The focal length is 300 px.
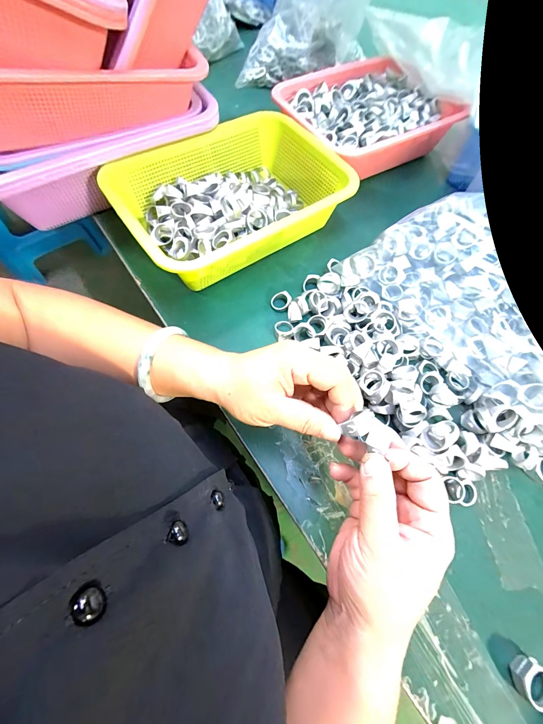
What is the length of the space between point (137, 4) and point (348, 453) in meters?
0.48

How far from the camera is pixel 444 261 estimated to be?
0.35 m

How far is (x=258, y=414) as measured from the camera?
0.22m

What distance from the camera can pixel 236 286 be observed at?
0.38 meters

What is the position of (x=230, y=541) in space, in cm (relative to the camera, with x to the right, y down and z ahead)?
(-2.5, 10.8, 17.8)

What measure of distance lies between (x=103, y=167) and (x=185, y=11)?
186 millimetres

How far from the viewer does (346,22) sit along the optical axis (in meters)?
0.53

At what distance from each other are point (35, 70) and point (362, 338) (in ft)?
1.27

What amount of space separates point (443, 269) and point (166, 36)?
0.41m

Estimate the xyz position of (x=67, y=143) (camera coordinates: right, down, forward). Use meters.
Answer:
(-0.226, -0.243, 0.329)

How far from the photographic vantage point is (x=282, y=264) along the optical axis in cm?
39.2

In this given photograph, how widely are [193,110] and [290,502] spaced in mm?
482

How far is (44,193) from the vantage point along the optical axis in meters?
0.34

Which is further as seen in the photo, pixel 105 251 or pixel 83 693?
pixel 105 251

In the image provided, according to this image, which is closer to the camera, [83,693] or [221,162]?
[83,693]

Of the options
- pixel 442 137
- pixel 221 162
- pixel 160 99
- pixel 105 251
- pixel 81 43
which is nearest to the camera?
pixel 81 43

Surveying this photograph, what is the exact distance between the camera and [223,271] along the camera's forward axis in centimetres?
34.8

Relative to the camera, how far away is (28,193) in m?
0.33

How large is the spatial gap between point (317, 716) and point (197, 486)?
0.14 metres

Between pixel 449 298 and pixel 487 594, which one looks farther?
pixel 449 298

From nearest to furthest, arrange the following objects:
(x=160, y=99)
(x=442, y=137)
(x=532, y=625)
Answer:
1. (x=532, y=625)
2. (x=160, y=99)
3. (x=442, y=137)

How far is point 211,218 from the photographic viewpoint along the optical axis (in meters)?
0.35

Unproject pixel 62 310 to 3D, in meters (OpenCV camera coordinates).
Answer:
(-0.177, -0.044, 0.252)
